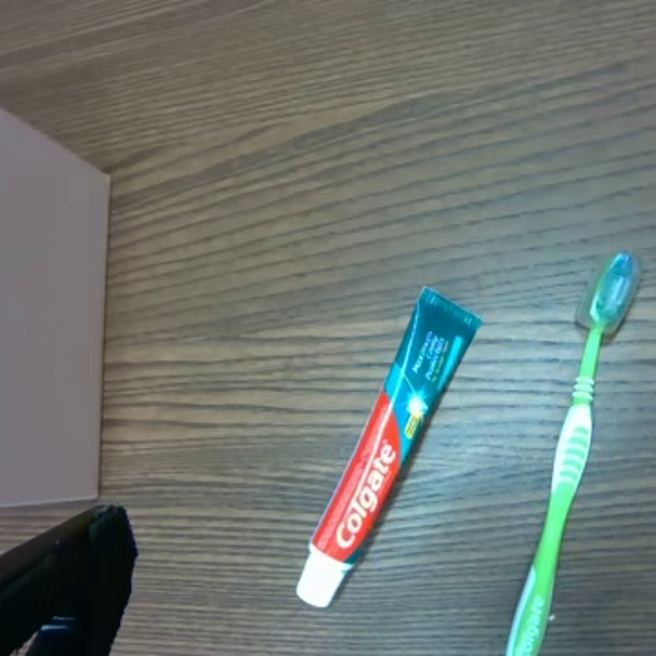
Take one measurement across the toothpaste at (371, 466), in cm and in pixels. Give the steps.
Actual size: about 14.5 cm
Endpoints: (304, 601), (453, 304)
Size in the image = sqrt((453 - 304)^2 + (601 - 304)^2) = 332 px
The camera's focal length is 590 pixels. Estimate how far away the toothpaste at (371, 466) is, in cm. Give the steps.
Distance = focal length * actual size / size in the image = 590 * 14.5 / 332 = 25.8 cm
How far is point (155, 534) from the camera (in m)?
0.293
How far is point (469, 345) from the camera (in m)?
0.277
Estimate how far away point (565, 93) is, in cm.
29.5
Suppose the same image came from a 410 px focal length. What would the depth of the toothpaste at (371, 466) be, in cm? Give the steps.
Distance = focal length * actual size / size in the image = 410 * 14.5 / 332 = 17.9 cm
